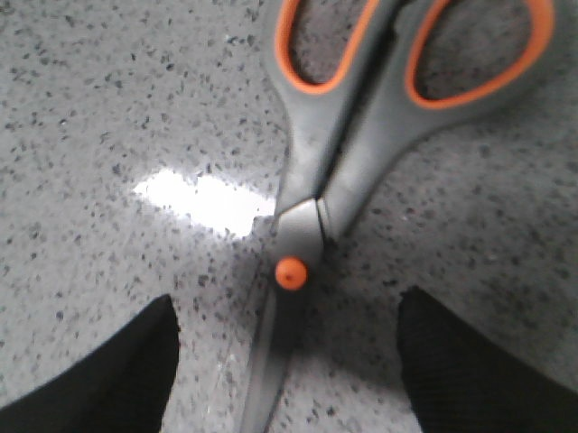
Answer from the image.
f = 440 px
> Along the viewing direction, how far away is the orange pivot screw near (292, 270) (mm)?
about 140 mm
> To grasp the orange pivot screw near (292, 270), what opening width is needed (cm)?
about 1.0 cm
